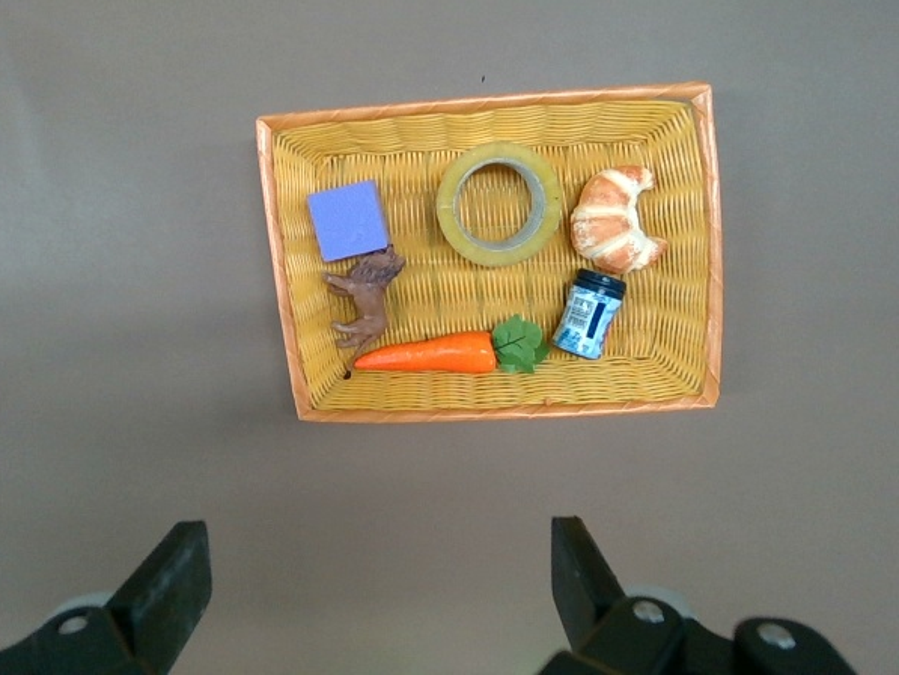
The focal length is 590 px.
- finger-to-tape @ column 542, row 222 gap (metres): 0.404
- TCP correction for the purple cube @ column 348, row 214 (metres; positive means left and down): [0.049, -0.107]
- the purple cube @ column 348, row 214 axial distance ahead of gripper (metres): 0.365
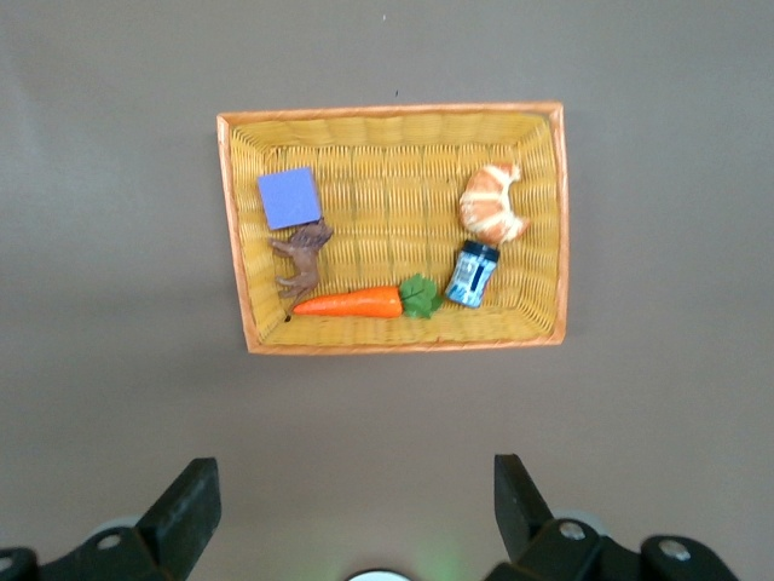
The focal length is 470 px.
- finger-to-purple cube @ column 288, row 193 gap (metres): 0.420
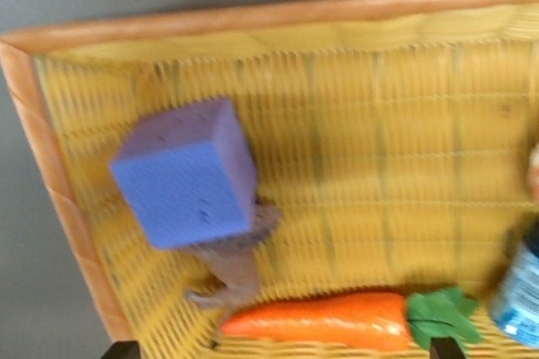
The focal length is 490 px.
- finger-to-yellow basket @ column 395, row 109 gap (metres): 0.182
